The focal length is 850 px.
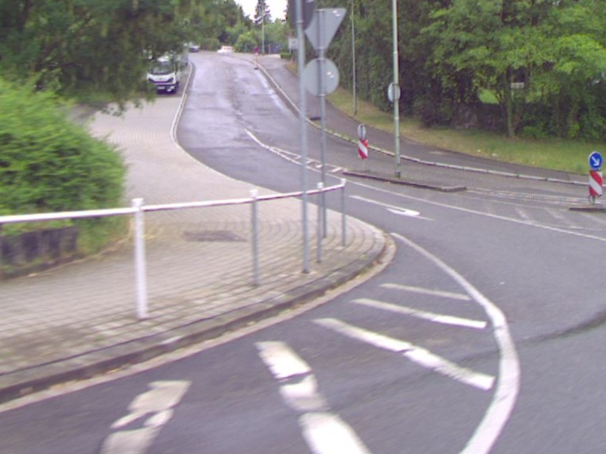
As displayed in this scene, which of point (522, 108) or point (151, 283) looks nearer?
point (151, 283)

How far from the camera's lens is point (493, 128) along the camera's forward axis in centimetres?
3952

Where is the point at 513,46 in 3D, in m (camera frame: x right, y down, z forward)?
(8.51, -7.17, 35.85)

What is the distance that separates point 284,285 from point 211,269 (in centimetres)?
125

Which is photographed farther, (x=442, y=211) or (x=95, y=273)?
(x=442, y=211)

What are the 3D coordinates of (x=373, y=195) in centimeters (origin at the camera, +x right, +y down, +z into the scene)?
(174, -80, 2230)

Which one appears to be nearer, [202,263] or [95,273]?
[95,273]

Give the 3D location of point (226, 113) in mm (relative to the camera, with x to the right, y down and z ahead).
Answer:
(-4330, -6149, 47778)

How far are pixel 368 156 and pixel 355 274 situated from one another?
2392 cm

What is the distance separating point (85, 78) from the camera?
538 inches

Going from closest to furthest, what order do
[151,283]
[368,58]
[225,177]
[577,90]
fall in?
[151,283]
[225,177]
[577,90]
[368,58]

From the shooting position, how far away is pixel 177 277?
8976mm

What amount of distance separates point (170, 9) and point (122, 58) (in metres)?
1.09

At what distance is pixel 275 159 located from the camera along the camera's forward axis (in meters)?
31.3

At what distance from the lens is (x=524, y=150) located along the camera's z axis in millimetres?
35550

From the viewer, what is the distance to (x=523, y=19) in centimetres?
4238

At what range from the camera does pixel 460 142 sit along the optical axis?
37271mm

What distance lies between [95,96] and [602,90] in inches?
1201

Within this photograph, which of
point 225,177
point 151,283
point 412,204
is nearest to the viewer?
point 151,283

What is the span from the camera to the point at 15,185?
31.5ft

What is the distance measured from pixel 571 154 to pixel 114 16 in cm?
2641

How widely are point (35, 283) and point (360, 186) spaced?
1713 cm

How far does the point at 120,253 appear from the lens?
1101cm
